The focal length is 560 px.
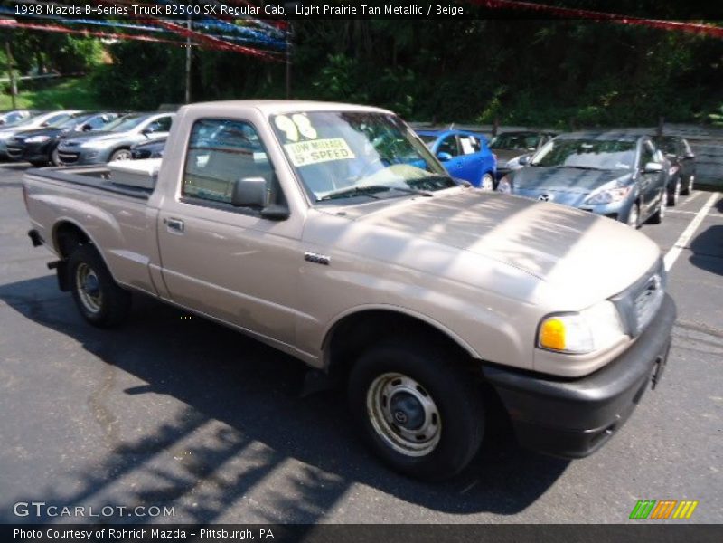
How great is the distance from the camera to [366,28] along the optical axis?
25703 mm

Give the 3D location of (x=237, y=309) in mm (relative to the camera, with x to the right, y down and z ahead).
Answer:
(-766, 237, 3443)

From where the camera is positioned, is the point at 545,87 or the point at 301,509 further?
the point at 545,87

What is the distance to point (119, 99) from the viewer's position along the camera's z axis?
35.7 meters

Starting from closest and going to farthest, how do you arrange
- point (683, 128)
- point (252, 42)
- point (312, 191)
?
point (312, 191) < point (683, 128) < point (252, 42)

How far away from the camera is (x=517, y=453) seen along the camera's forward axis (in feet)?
10.3

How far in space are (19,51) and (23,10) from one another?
24384mm

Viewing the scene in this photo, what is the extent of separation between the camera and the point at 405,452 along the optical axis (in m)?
2.92

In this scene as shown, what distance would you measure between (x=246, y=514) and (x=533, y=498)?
141 centimetres

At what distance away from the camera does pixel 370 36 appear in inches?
1018

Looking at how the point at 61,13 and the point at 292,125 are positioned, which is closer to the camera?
the point at 292,125

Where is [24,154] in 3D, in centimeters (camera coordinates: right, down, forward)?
(-935, -325, 1552)

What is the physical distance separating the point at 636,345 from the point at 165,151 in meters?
3.14

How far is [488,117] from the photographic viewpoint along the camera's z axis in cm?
2142

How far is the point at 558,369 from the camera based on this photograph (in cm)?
235

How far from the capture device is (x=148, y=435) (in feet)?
10.6

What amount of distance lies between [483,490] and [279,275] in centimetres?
156

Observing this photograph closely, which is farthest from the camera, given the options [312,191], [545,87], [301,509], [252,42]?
[252,42]

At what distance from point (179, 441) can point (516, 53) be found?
74.7 feet

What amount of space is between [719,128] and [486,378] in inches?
664

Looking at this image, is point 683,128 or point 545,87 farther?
point 545,87

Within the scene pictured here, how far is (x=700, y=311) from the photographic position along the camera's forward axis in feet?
17.6

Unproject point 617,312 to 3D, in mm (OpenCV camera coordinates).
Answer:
(1166, 187, 2541)
